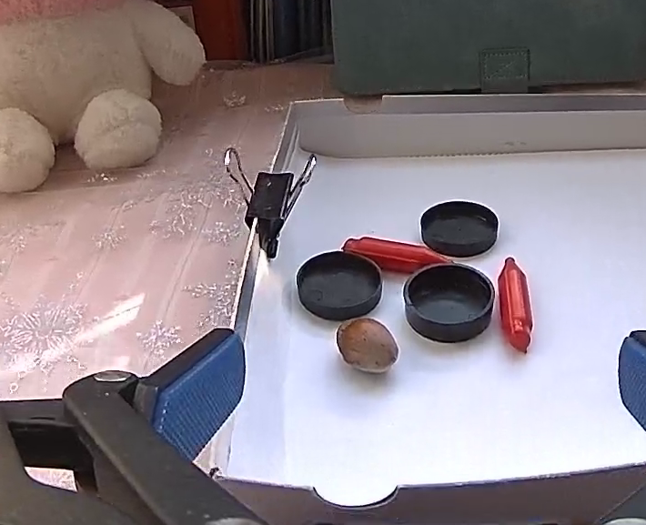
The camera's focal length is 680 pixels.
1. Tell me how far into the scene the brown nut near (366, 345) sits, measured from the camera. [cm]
22.9 centimetres
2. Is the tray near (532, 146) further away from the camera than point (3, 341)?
yes
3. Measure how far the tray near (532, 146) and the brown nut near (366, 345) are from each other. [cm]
17.6 centimetres
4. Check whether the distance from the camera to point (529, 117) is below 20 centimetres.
no
